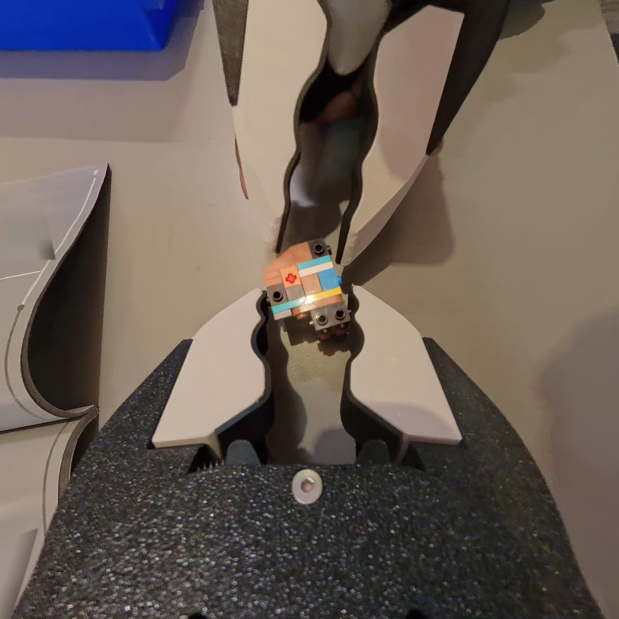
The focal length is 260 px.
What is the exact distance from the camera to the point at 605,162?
158 mm

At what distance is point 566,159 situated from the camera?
160 mm

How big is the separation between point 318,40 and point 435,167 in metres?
0.110

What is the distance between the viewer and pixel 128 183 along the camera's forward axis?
179mm

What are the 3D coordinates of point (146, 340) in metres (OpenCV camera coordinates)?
(-0.094, 0.018, 0.151)

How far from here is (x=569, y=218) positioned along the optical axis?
15.1 cm

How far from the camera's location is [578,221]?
150mm

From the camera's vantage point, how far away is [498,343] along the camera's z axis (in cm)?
13.7

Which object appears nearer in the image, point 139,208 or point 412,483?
point 412,483

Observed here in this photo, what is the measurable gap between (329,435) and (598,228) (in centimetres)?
19.0

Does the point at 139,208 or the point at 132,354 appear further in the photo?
the point at 139,208

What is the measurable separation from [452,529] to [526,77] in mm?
267

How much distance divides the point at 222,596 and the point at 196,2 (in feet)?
1.179

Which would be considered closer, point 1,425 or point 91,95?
point 1,425

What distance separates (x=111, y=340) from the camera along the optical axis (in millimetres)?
152

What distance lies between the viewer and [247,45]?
3.43 inches

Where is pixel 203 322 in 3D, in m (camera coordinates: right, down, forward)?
(-0.062, 0.007, 0.151)
